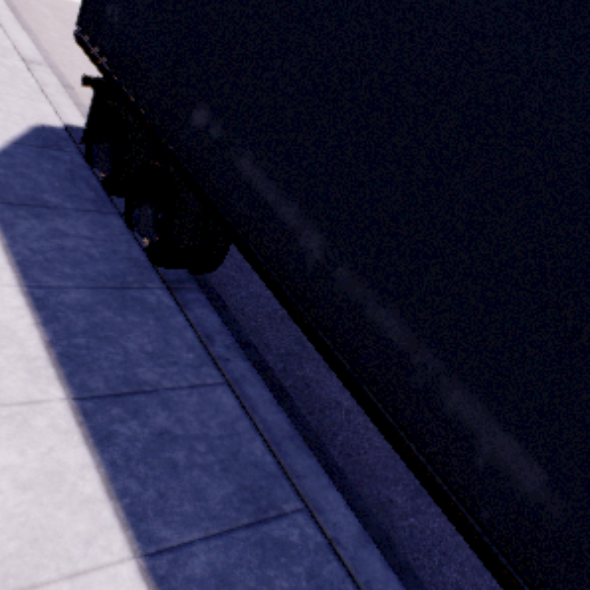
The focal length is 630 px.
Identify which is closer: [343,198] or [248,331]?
[343,198]

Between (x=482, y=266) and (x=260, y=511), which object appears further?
(x=260, y=511)

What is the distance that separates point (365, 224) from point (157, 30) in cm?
336

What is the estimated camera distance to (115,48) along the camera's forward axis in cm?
673

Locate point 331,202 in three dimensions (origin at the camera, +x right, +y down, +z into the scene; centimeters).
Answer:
(25, -60, 419)

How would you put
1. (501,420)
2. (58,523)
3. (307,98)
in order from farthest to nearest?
(307,98) > (58,523) > (501,420)

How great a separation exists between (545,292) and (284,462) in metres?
2.41

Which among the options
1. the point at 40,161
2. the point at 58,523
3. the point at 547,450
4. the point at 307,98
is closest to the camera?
the point at 547,450

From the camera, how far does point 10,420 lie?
13.2ft

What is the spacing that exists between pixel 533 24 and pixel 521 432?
201 centimetres

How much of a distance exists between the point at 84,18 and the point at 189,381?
4.70 meters

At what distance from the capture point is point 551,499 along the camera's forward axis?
2962 millimetres

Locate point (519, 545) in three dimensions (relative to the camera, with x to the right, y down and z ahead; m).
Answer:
(1.14, 1.27, 3.09)

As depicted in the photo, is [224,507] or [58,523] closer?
[58,523]

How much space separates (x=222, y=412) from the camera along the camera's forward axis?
482 cm

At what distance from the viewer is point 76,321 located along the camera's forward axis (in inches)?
198

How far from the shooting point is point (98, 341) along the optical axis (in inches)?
194

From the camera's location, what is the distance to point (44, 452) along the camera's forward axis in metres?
3.93

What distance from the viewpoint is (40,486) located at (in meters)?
3.74

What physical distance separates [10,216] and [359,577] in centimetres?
425

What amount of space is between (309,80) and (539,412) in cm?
267

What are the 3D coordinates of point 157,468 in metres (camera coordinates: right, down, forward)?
(-0.88, 1.13, 4.16)

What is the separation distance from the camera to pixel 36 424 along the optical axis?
4.08 metres
